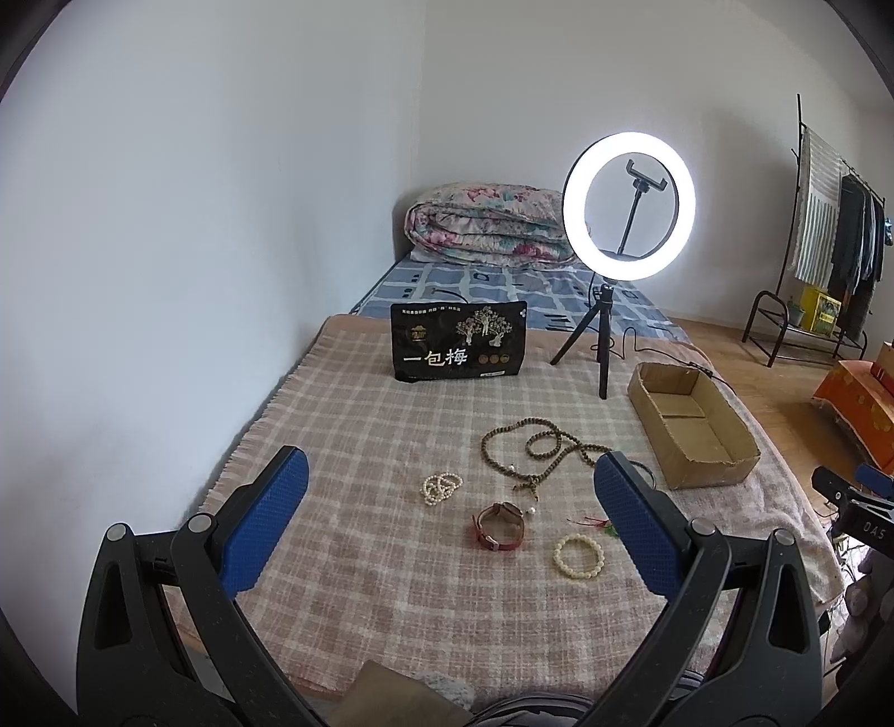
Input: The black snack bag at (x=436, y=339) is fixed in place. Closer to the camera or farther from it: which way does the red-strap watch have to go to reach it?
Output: farther
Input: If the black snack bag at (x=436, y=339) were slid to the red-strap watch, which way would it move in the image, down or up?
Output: down
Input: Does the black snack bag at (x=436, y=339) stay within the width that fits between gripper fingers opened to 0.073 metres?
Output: nope
